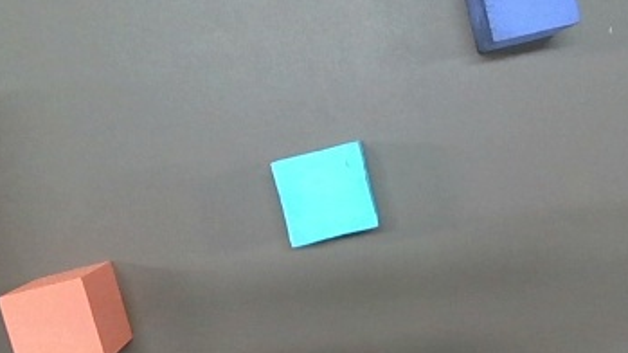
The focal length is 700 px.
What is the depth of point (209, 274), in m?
0.535
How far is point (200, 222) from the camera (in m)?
0.529
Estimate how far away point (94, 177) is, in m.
0.523
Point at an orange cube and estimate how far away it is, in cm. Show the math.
Position in the image: (65, 319)
Opposite edges: (9, 339), (123, 306)
Size in the image = √((123 - 9)² + (339 - 306)²) = 119 px
True size ≈ 7.9 cm
Distance = focal length · true size / size in the image = 700 · 7.9 / 119 = 46.5 cm
